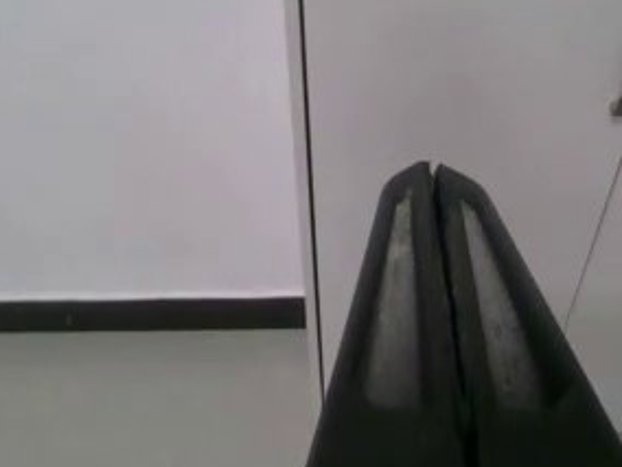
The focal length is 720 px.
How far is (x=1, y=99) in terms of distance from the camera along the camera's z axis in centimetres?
95.2

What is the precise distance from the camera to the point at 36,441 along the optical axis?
3.759 ft

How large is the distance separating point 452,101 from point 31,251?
0.812 metres

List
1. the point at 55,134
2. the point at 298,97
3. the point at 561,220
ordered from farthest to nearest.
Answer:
the point at 55,134, the point at 561,220, the point at 298,97

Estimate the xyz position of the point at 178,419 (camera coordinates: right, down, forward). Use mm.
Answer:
(-206, 292, 1158)

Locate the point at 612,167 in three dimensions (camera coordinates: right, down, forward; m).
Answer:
(0.264, -0.058, 0.608)

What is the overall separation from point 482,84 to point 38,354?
3.181 ft

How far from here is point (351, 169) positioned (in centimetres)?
60.5

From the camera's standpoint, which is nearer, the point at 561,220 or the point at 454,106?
the point at 454,106

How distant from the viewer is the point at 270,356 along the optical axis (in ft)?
4.017

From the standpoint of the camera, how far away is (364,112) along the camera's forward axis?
56.3 cm

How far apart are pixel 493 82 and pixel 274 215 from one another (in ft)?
1.900

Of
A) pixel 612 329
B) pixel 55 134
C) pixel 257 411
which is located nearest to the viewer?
pixel 612 329

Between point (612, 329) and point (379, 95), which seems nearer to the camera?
point (379, 95)

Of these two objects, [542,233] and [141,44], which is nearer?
[542,233]

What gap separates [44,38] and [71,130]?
13.7cm

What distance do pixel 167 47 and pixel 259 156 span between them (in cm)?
19.7

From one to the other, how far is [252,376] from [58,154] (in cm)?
46.6

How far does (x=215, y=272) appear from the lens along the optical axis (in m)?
1.178

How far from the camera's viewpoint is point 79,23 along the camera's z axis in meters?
0.869

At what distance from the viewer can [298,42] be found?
1.684ft

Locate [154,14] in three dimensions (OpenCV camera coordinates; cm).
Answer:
(-18.2, -25.7, 85.5)

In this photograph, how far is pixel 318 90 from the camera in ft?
1.792
